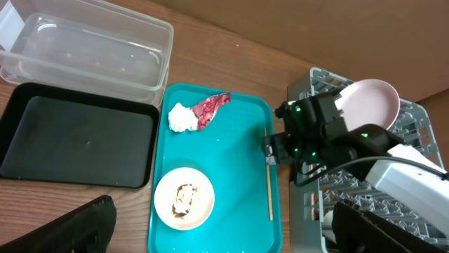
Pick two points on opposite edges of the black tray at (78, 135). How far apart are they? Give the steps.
True size ≈ 18.5 cm
Opposite edges: (74, 183), (81, 92)
Size in pixels = √((81 − 74)² + (183 − 92)²) = 91 px
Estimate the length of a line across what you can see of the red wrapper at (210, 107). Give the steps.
True size ≈ 4.5 cm
Opposite edges: (203, 100), (216, 113)
Size in pixels = √((216 − 203)² + (113 − 100)²) = 18 px
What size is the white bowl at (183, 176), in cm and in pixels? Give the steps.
True size ≈ 12.2 cm
Opposite edges: (162, 221), (206, 177)
Size in pixels = √((206 − 162)² + (221 − 177)²) = 62 px
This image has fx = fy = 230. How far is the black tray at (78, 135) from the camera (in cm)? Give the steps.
Distance = focal length × true size / size in pixels = 230 × 18.5 / 91 = 46.8 cm
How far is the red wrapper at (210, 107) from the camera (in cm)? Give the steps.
Distance = focal length × true size / size in pixels = 230 × 4.5 / 18 = 57.5 cm
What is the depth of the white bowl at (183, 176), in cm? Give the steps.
Distance = focal length × true size / size in pixels = 230 × 12.2 / 62 = 45.3 cm
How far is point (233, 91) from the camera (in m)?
0.65
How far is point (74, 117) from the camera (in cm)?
47.7
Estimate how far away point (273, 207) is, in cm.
56.3
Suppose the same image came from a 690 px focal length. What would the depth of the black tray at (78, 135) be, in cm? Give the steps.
Distance = focal length × true size / size in pixels = 690 × 18.5 / 91 = 140.3 cm
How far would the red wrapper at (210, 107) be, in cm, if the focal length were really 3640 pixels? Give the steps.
Distance = focal length × true size / size in pixels = 3640 × 4.5 / 18 = 910.0 cm
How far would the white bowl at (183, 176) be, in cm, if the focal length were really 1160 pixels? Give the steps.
Distance = focal length × true size / size in pixels = 1160 × 12.2 / 62 = 228.3 cm
